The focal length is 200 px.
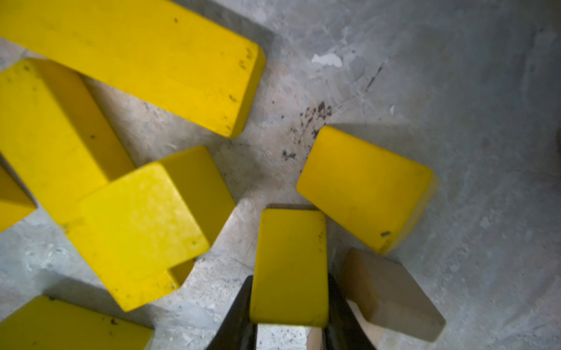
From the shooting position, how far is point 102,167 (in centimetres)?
6.9

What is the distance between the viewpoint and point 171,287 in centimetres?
8.1

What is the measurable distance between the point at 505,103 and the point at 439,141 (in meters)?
0.029

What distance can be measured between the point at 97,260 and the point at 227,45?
0.090m

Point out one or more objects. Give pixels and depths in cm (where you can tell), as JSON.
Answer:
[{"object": "short yellow brick", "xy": [289, 242]}, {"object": "bare wooden block", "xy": [391, 294], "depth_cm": 7.2}]

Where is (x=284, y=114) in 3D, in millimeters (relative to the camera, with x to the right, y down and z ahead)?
(0, -22, 79)

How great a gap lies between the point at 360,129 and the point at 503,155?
0.212 feet

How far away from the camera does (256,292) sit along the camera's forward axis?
71 mm

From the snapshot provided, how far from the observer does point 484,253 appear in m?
0.098

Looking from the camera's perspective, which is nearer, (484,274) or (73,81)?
(73,81)

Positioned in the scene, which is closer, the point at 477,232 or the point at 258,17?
the point at 258,17

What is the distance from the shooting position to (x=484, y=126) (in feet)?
0.270

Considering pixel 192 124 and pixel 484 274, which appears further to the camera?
pixel 484 274

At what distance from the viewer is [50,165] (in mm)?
67

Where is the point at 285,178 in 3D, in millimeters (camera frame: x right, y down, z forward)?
(1, 2, 86)

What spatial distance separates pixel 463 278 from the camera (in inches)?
3.97

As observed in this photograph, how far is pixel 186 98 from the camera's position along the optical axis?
6.5 cm

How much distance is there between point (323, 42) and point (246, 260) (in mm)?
94
